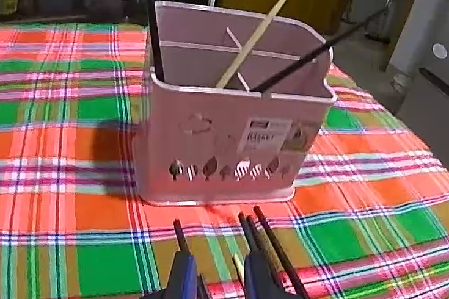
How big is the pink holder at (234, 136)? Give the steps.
Physical size: about 17.1 cm
Edges: (230, 9), (236, 202)
Apparent size = sqrt((236 - 230)^2 + (202 - 9)^2) = 193 px
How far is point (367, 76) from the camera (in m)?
2.766
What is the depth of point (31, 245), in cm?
24.2
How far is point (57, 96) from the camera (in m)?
0.378
